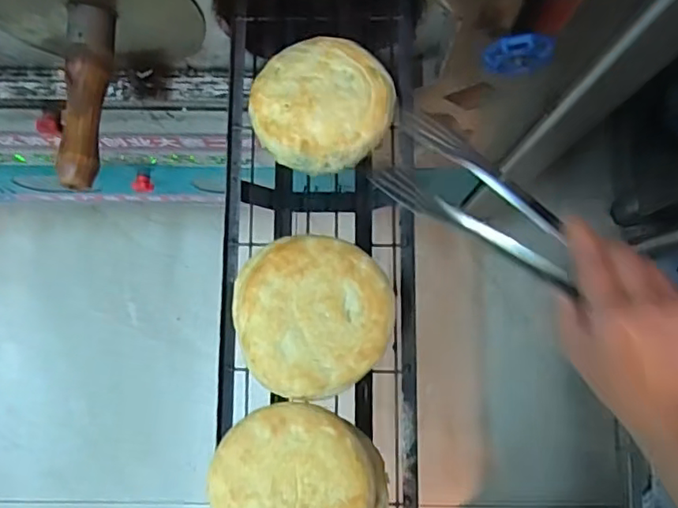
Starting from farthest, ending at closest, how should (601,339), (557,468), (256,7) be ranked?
(557,468)
(256,7)
(601,339)

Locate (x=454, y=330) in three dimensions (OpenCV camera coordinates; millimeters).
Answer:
(235, 157, 1187)

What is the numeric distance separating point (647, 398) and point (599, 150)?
3.050 ft

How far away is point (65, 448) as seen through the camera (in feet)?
3.800

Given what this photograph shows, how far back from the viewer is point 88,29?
488 millimetres

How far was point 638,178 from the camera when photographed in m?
1.097

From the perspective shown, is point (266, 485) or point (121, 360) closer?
point (266, 485)

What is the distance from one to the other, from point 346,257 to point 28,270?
3.323ft

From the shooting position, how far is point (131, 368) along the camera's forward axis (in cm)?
117.2

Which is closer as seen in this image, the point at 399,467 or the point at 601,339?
the point at 601,339

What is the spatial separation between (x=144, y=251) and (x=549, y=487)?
3.041 ft

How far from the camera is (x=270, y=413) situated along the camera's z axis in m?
0.414

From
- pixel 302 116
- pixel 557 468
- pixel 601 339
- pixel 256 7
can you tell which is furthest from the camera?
pixel 557 468

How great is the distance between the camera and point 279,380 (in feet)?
1.351

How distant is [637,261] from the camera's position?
398 millimetres

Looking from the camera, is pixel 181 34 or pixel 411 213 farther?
pixel 181 34

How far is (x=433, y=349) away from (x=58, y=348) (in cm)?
77.0

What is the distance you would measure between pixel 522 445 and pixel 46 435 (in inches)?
37.08

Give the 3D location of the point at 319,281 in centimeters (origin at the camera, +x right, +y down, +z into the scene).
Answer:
(-1.4, 2.0, 42.3)

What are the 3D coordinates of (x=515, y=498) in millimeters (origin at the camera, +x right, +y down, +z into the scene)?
(344, 479, 1139)

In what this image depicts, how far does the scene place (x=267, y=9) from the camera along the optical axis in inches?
22.22

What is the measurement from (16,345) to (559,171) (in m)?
1.128

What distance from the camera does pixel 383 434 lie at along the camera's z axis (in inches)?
45.95
